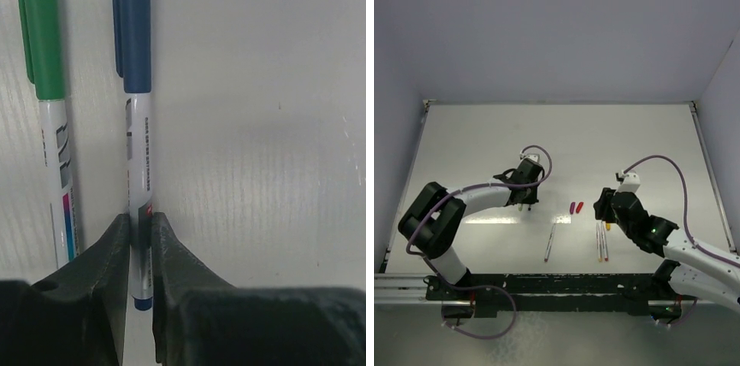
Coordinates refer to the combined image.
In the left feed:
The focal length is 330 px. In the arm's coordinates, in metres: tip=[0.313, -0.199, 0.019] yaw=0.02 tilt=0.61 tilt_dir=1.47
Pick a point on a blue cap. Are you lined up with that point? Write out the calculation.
Blue cap: at (133, 33)
Where the gripper would land if it went straight down: (141, 219)
Gap right in the image ≈ -0.002 m
Gap up in the image ≈ 0.077 m
Image right, in the arm's axes = (cos(yaw), sin(yaw)) = (cos(0.02), sin(0.02)) = (1.000, 0.020)
Image up, in the arm's axes = (-sin(yaw), cos(yaw)) = (-0.020, 1.000)
Move = gap right · image right + gap up · image up = -0.002 · (1.000, 0.020) + 0.077 · (-0.020, 1.000) = (-0.004, 0.077) m
New position = tip + move = (0.313, -0.199) + (-0.004, 0.077) = (0.309, -0.122) m
Distance to move = √((-0.004)² + 0.077²) = 0.077 m
Lined up (within 0.02 m)? 0.077 ≥ 0.02, so no
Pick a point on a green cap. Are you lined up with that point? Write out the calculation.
Green cap: at (43, 37)
Where the gripper would land if it went straight down: (141, 219)
Gap right in the image ≈ -0.034 m
Gap up in the image ≈ 0.076 m
Image right, in the arm's axes = (cos(yaw), sin(yaw)) = (cos(0.02), sin(0.02)) = (1.000, 0.020)
Image up, in the arm's axes = (-sin(yaw), cos(yaw)) = (-0.020, 1.000)
Move = gap right · image right + gap up · image up = -0.034 · (1.000, 0.020) + 0.076 · (-0.020, 1.000) = (-0.036, 0.075) m
New position = tip + move = (0.313, -0.199) + (-0.036, 0.075) = (0.277, -0.124) m
Distance to move = √((-0.036)² + 0.075²) = 0.083 m
Lined up (within 0.02 m)? 0.083 ≥ 0.02, so no
